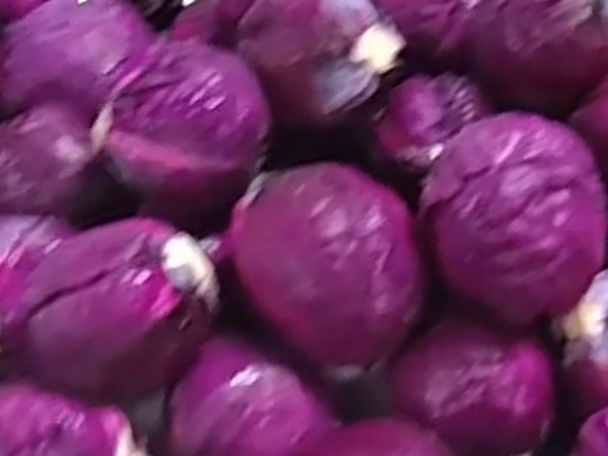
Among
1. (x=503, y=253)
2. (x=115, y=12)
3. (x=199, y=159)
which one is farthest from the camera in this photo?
(x=115, y=12)

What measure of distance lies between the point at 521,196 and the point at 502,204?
0.037ft

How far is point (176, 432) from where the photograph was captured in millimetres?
530

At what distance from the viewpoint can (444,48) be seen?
646mm

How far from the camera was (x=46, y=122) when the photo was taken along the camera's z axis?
66.1 centimetres

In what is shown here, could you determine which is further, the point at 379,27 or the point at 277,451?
the point at 379,27

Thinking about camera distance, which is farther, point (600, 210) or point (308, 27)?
point (308, 27)

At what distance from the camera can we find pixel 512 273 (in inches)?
20.16

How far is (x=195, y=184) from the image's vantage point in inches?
22.85

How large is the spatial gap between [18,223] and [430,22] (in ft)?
0.979

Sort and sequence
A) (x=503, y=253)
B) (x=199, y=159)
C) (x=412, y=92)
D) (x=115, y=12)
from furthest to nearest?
(x=115, y=12), (x=412, y=92), (x=199, y=159), (x=503, y=253)

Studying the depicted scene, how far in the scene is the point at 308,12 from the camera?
0.607 meters

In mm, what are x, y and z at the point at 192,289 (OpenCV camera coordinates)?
(-61, 34, 532)

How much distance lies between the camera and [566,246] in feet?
1.676

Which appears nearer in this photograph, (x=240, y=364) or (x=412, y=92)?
(x=240, y=364)

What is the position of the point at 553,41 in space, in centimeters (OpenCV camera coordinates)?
(15.1, -11.3, 57.6)

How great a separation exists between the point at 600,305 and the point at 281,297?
185 millimetres

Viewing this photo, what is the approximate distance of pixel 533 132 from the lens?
0.521 meters

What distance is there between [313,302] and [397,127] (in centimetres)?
14.8

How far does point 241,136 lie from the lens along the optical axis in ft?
1.876

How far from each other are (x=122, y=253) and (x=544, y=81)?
0.275 metres

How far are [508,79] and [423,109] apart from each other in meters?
0.057

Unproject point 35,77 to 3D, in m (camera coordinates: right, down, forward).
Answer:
(-0.196, -0.110, 0.716)
